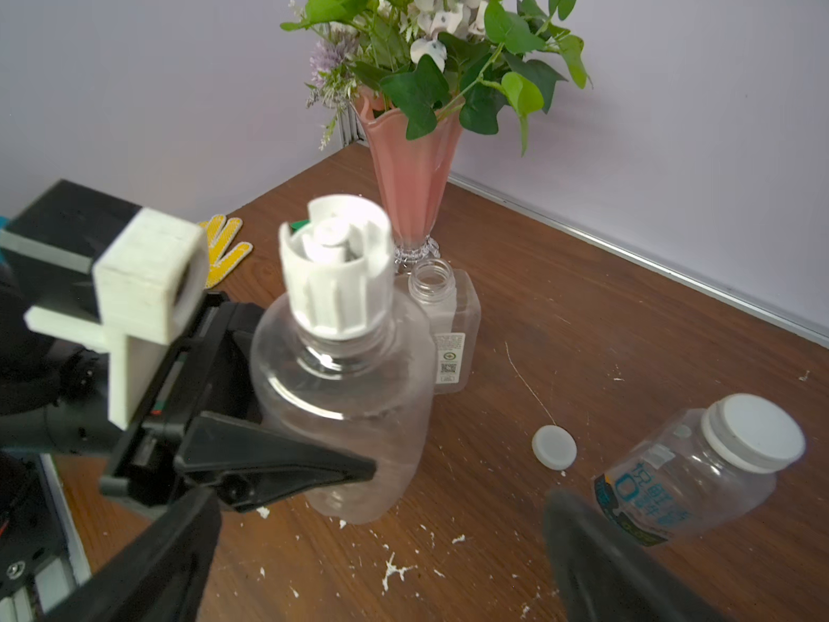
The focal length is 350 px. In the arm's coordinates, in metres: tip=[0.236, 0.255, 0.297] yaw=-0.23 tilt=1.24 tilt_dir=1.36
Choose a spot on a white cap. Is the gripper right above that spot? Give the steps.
White cap: pixel (338, 269)
Where the gripper would land: below the image
Offset right in the image ≈ -0.005 m
Offset up in the image ≈ 0.040 m
Image right, in the arm's axes = (cos(yaw), sin(yaw)) = (cos(-0.23), sin(-0.23)) = (0.974, -0.228)
Image up, in the arm's axes = (-sin(yaw), cos(yaw)) = (0.228, 0.974)
Move = offset right × image right + offset up × image up = -0.005 × (0.974, -0.228) + 0.040 × (0.228, 0.974) = (0.004, 0.040) m
Goal = tip + move = (0.236, 0.255) + (0.004, 0.040) = (0.240, 0.295) m
Distance to move = √(0.004² + 0.040²) = 0.040 m
Lined up (within 0.02 m)? 0.040 ≥ 0.02, so no
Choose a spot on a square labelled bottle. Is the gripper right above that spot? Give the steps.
Square labelled bottle: pixel (440, 286)
Where the gripper would land: below the image
Offset right in the image ≈ 0.060 m
Offset up in the image ≈ 0.214 m
Image right, in the arm's axes = (cos(yaw), sin(yaw)) = (cos(-0.23), sin(-0.23)) = (0.974, -0.228)
Image up, in the arm's axes = (-sin(yaw), cos(yaw)) = (0.228, 0.974)
Move = offset right × image right + offset up × image up = 0.060 × (0.974, -0.228) + 0.214 × (0.228, 0.974) = (0.107, 0.195) m
Goal = tip + move = (0.236, 0.255) + (0.107, 0.195) = (0.343, 0.450) m
Distance to move = √(0.107² + 0.195²) = 0.222 m
Lined up (within 0.02 m)? 0.222 ≥ 0.02, so no
